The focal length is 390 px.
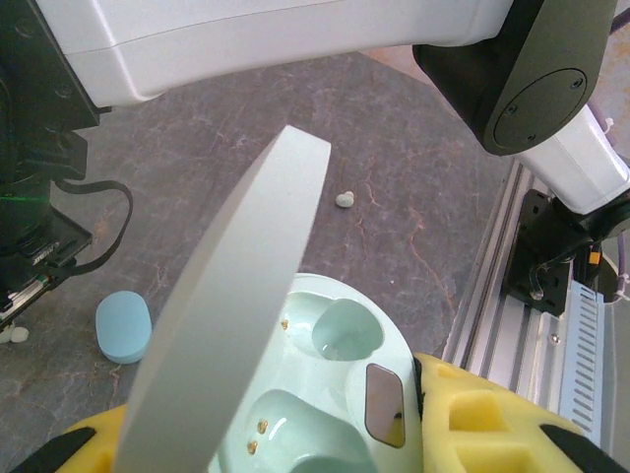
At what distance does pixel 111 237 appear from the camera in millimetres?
388

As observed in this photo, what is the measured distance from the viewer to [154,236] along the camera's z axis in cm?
39.9

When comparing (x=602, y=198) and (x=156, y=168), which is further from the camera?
(x=156, y=168)

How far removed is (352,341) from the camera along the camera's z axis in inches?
3.53

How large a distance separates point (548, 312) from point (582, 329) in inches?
1.58

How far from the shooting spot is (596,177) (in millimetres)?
322

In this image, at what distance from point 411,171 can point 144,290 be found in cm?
37.2

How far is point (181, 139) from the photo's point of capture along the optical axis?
491mm

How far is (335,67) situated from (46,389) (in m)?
0.60

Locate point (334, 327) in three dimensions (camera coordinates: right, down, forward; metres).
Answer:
(0.006, 0.021, 0.090)

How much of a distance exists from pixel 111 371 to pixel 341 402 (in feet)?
1.02

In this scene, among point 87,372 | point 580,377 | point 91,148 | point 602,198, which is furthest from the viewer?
point 91,148

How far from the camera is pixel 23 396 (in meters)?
0.29

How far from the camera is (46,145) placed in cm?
17.3

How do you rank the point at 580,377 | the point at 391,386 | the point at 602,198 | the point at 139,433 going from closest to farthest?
the point at 139,433
the point at 391,386
the point at 602,198
the point at 580,377

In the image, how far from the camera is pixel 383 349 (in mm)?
81

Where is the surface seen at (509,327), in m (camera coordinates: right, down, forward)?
(0.214, 0.097, 0.413)

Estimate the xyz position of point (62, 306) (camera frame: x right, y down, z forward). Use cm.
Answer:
(-21.8, 6.1, 33.8)

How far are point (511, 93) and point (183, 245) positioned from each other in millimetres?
321

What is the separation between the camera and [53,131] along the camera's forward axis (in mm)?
149

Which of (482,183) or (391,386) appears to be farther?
(482,183)

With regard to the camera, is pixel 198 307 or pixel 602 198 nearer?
pixel 198 307

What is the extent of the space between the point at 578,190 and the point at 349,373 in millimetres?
350
